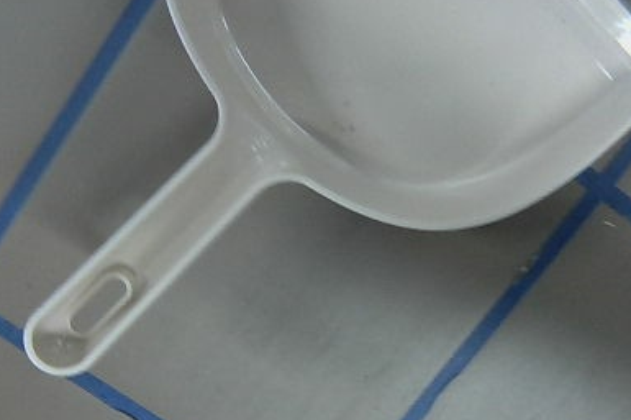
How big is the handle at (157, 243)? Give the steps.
True span ≈ 14.8 cm
Opposite edges: (37, 365), (258, 141)
Apparent span = √((258 - 37)² + (365 - 141)²) = 315 px
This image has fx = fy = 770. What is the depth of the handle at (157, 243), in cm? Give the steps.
Depth = focal length · true span / apparent span = 770 · 14.8 / 315 = 36.2 cm
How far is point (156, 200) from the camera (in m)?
0.347
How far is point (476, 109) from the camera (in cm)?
37.9
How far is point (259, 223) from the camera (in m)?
0.393
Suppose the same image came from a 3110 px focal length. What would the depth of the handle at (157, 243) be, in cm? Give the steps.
Depth = focal length · true span / apparent span = 3110 · 14.8 / 315 = 146.1 cm
